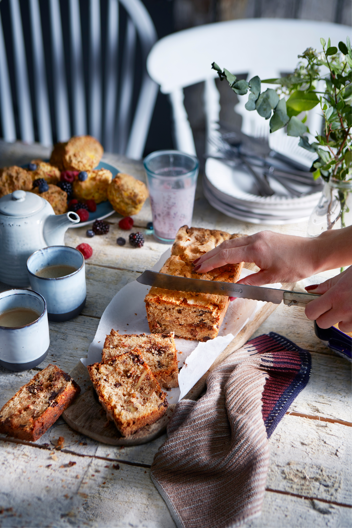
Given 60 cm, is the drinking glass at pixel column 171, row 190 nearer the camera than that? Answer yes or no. no
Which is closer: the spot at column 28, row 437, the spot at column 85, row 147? the spot at column 28, row 437
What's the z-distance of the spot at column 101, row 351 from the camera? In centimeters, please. 77.2 cm
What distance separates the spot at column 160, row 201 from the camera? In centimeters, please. 95.5 cm
